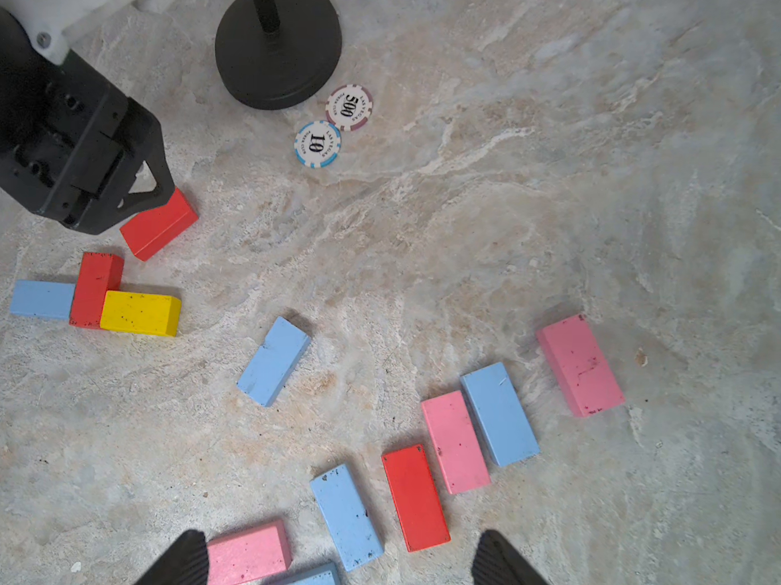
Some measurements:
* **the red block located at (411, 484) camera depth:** 26 centimeters.
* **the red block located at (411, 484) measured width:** 3 centimeters.
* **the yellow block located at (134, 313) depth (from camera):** 31 centimeters.
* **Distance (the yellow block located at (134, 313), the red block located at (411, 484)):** 25 centimeters.
